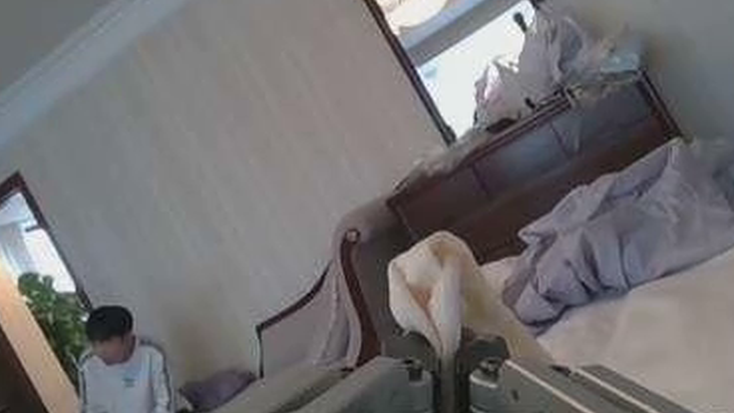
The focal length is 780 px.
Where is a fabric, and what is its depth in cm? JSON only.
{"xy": [126, 394], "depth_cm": 370.0}
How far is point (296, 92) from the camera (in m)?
3.89
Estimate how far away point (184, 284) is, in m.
4.27
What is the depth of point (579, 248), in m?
1.00
